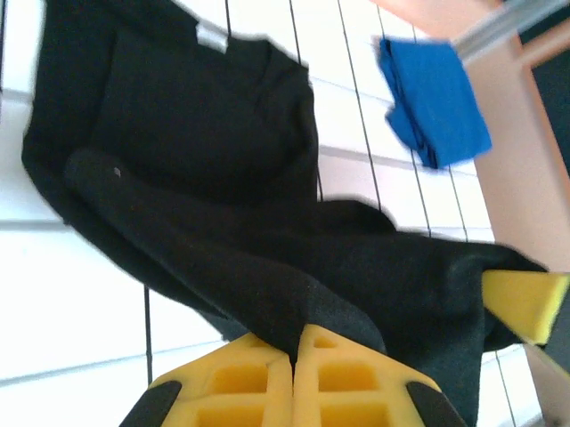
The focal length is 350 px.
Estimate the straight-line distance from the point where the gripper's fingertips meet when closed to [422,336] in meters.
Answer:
0.093

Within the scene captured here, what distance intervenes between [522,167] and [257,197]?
56.8cm

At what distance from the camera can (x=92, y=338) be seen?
0.808ft

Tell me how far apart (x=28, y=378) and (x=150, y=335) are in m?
0.077

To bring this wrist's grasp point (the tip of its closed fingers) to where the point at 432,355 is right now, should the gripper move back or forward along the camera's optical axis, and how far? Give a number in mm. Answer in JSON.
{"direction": "forward", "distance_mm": 59}

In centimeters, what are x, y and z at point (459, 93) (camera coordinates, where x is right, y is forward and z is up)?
(32.2, 64.1, 22.4)

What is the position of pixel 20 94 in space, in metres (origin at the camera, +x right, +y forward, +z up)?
(-0.197, 0.262, 0.091)

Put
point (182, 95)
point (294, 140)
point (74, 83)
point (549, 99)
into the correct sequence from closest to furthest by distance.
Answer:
point (74, 83) < point (182, 95) < point (294, 140) < point (549, 99)

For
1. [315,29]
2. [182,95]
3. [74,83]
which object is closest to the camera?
[74,83]

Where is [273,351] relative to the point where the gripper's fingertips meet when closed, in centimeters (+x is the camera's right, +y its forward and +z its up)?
(-0.3, -1.9, 0.5)

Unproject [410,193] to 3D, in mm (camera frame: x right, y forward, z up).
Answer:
(184, 509, 32)

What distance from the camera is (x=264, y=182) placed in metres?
0.351

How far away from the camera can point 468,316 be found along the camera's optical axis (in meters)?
0.163

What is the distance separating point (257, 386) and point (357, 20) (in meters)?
0.609

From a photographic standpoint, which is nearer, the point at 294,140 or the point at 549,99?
the point at 294,140

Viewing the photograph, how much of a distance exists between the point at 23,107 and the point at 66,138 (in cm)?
3.8

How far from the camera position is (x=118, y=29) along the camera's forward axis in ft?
1.022

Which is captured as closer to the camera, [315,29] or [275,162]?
[275,162]

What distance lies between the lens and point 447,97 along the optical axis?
2.012ft

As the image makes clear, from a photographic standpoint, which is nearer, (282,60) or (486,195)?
(282,60)

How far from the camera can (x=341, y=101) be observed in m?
0.477

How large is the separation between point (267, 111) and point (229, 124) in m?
0.054

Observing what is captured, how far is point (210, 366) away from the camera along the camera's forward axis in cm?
6.9

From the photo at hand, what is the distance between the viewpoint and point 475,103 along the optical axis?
2.200ft

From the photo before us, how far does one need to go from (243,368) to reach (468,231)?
1.949ft

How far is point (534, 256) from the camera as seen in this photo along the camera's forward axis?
0.625 m

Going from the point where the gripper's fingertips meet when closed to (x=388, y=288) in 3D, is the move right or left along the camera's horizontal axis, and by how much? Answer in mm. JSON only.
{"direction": "right", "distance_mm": 52}
